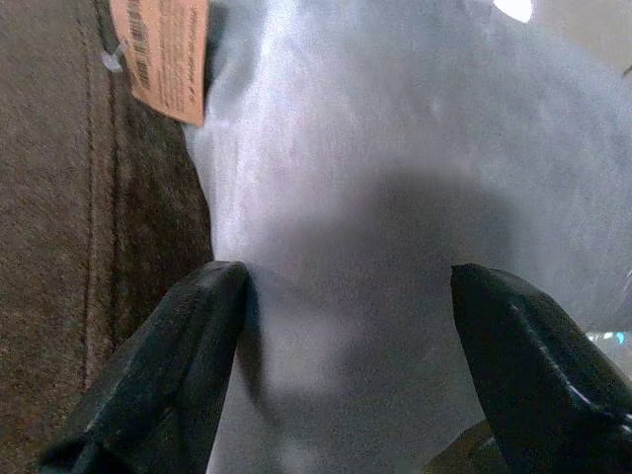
Q: Tell me the distance from the camera to point column 338, row 204. Round it. Write numbers in words.
A: ten centimetres
Q: How distant is point column 338, row 204 from point column 423, row 114? Round it. Write numbers in words.
A: four centimetres
Q: Give me the range from the camera to point column 397, row 164. Round it. Write numbers in words.
A: eleven centimetres
Q: Please report the distance between the lens and point column 444, row 147. Round it. Write numbers in words.
A: eleven centimetres
Q: Straight-line distance, point column 386, row 244 to point column 444, row 147? Round it. Write numbers in words.
A: three centimetres
Q: Give me the range from the camera to point column 423, row 114. Round it. Write numbers in words.
A: eleven centimetres
Q: What's the depth of point column 386, row 244 in this frame? Round it. Write numbers in words.
A: ten centimetres
